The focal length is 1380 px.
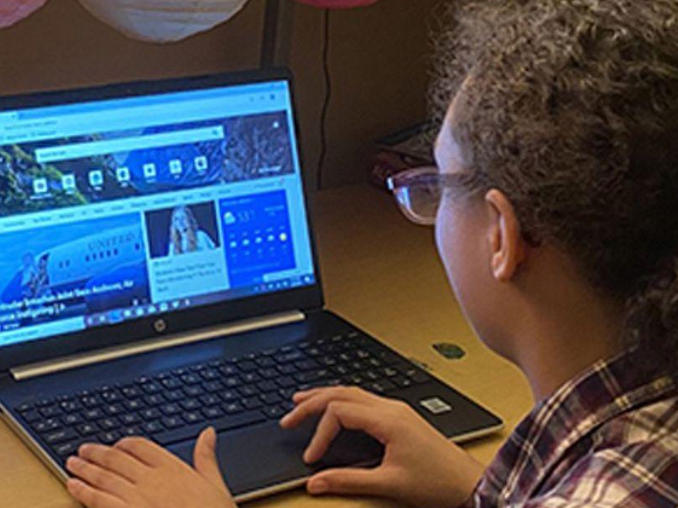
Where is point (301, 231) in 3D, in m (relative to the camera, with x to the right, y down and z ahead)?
(-0.04, -0.02, 1.41)

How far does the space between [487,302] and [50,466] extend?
1.23ft

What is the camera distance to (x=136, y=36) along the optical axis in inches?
48.5

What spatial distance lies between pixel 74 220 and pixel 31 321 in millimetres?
101

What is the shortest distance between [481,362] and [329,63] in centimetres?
59

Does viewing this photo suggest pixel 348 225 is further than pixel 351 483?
Yes

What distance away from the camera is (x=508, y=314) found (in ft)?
3.14

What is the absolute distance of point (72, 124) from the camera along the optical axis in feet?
4.17

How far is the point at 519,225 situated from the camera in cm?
91

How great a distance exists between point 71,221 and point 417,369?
349 mm

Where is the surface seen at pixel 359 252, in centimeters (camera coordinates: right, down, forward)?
(2, 0, 162)

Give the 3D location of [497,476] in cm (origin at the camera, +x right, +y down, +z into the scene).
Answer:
(12, 16, 102)

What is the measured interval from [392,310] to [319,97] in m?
0.44

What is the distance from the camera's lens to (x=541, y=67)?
89 cm

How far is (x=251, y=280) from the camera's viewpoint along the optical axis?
1369 millimetres

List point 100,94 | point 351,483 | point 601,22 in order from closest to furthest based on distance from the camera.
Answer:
1. point 601,22
2. point 351,483
3. point 100,94

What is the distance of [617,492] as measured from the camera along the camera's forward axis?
849 millimetres

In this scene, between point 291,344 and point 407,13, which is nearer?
point 291,344

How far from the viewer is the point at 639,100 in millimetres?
846

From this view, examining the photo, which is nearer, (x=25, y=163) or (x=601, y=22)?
(x=601, y=22)

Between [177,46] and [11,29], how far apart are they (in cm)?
22

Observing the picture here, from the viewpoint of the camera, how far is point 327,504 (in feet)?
3.53

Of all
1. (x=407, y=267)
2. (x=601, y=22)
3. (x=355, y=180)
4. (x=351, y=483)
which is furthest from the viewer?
(x=355, y=180)
